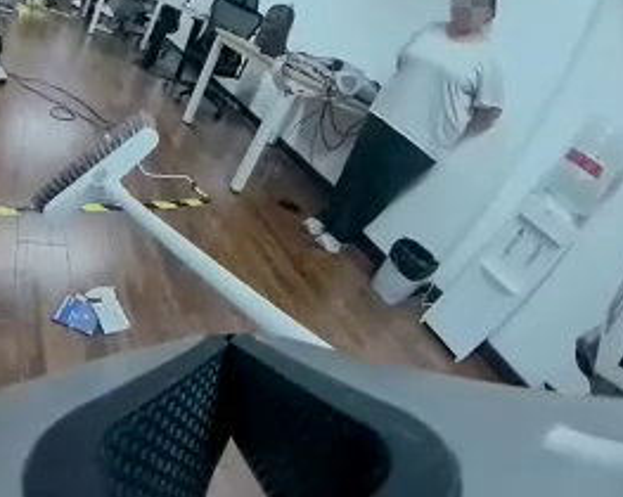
<question>Which is closest to the camera between pixel 323,358 and pixel 313,270?</question>
<answer>pixel 323,358</answer>
<question>What's the z-distance of pixel 396,79 from the camera? (Unit: meters)</question>
<answer>about 1.66 meters</answer>
<question>Which is closer to where the photo was taken from, pixel 441,152 or the trash at 88,313?</question>
<answer>the trash at 88,313</answer>
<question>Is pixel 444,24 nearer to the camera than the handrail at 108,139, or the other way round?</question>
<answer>no handrail in view</answer>
